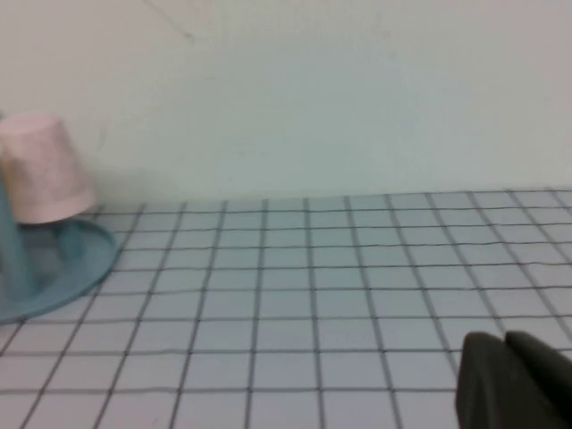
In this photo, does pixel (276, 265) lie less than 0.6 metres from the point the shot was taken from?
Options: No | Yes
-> Yes
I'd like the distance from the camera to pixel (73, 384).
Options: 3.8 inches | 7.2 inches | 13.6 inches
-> 13.6 inches
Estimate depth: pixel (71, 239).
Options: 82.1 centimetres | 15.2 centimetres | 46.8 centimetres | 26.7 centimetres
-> 46.8 centimetres
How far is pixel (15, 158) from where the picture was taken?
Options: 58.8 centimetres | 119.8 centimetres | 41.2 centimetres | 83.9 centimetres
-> 41.2 centimetres
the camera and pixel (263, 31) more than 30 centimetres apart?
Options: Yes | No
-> Yes
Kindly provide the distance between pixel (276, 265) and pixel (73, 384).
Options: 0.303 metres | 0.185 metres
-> 0.185 metres
